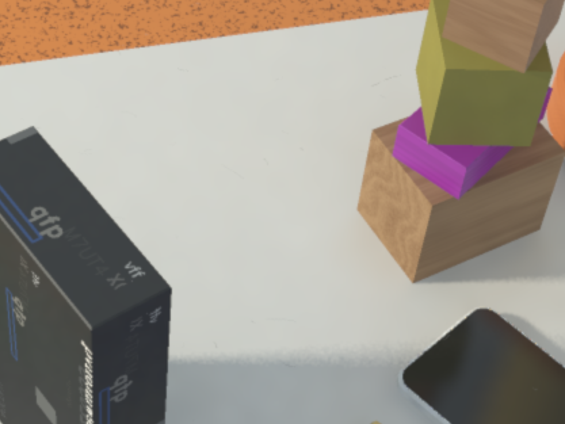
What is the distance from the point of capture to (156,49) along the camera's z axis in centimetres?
94.9

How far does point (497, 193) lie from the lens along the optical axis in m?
0.823

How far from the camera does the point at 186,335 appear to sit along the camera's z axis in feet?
2.664

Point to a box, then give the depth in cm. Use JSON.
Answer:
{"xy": [67, 331], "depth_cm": 61.9}

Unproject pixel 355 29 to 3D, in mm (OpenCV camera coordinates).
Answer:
(47, -117, 977)

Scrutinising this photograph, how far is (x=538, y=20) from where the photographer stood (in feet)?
2.377

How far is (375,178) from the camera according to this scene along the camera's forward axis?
843 millimetres

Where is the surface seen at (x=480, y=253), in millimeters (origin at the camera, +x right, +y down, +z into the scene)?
(112, 24, 864)

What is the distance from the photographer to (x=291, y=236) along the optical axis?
0.862 meters

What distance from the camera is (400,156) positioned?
811mm

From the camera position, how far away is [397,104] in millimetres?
937
